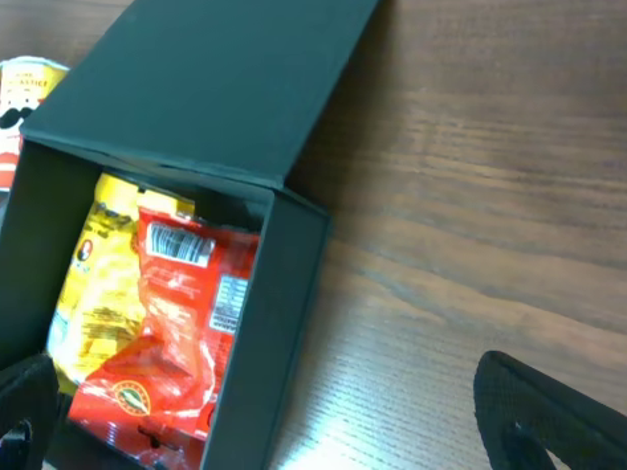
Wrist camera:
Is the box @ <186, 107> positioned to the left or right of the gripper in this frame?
Left, that's it.
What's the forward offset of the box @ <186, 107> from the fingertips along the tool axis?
17.8 centimeters ahead.
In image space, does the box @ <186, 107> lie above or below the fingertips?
The box @ <186, 107> appears above the fingertips in the picture.
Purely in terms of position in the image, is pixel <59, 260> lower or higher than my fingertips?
Pixel <59, 260> is higher in the image.
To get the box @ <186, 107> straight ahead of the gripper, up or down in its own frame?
Move the gripper up.
